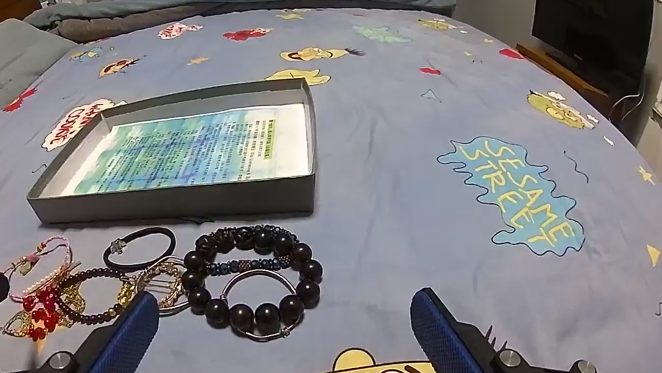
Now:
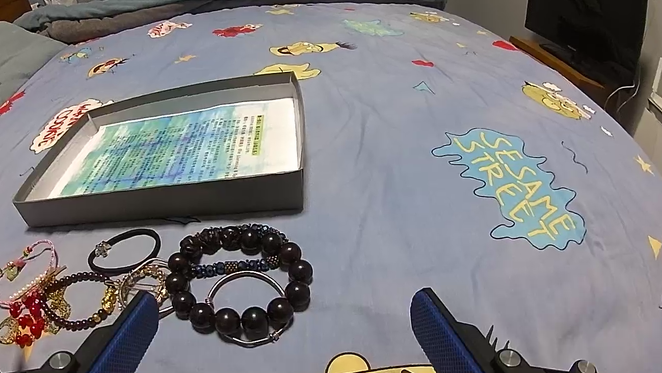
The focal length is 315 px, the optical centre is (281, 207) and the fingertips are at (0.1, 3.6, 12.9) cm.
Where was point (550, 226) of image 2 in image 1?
[549, 233]
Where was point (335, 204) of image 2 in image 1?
[344, 207]
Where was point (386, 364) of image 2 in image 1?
[390, 359]
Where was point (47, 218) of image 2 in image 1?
[61, 215]
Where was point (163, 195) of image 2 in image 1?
[177, 195]
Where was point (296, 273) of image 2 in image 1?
[306, 272]
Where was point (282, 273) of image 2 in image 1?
[293, 272]
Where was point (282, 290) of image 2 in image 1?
[293, 288]
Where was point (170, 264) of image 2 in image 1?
[186, 261]
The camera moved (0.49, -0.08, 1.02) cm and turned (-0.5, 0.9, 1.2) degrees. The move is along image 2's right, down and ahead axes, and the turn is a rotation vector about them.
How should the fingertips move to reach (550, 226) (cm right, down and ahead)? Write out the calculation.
In image 1: (549, 233)
Lens distortion: too large to triangulate
Estimated depth: about 19.3 cm
Right of the camera: about 22.8 cm
Down from the camera: about 1.6 cm
Offset = (right, down, depth) - fingertips = (22.8, 1.6, 19.3) - (0.1, 3.6, 12.9) = (22.7, -2.0, 6.4) cm
If I closed now, would that point be between the fingertips? no
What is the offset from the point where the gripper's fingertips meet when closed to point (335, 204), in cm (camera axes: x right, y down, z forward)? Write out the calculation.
In image 1: (344, 207)
Lens distortion: small
Without the rotation = (344, 207) rotated by (0.5, -0.9, -1.2) degrees = (339, 203)
Parallax in x = 339 - 335 = 4 px, too small to triangulate
Estimated depth: about 23.3 cm
Right of the camera = (x - centre x) * depth / focal length = (335 - 281) * 23.3 / 315 = 4.0 cm
Down from the camera = (y - centre y) * depth / focal length = (204 - 207) * 23.3 / 315 = -0.2 cm
Offset = (right, down, depth) - fingertips = (4.0, -0.2, 23.3) - (0.1, 3.6, 12.9) = (3.9, -3.8, 10.4) cm
If I closed now, would that point be between the fingertips? no
